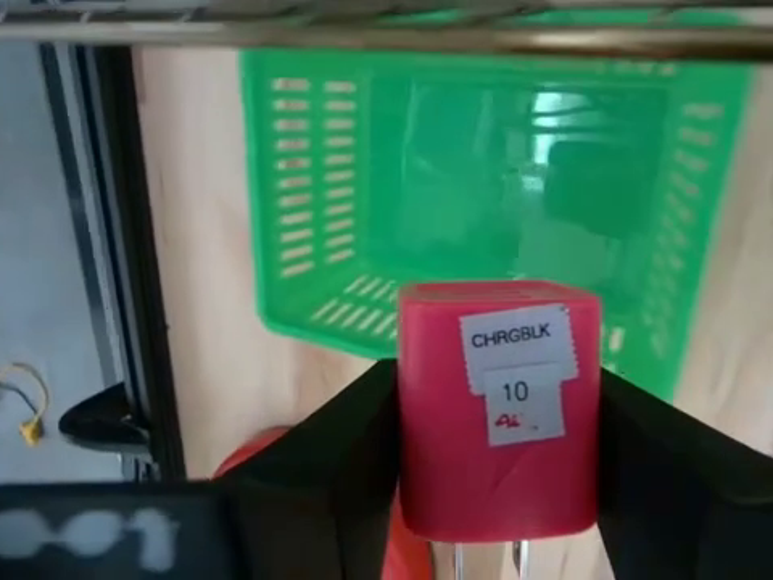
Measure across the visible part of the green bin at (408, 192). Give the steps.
Real span ≈ 15.0 cm
Edges: (252, 216), (709, 232)
Span in pixels = √((709 - 252)² + (232 - 216)²) = 457 px
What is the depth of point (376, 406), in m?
0.08
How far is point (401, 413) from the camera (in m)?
0.08
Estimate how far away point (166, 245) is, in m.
0.29
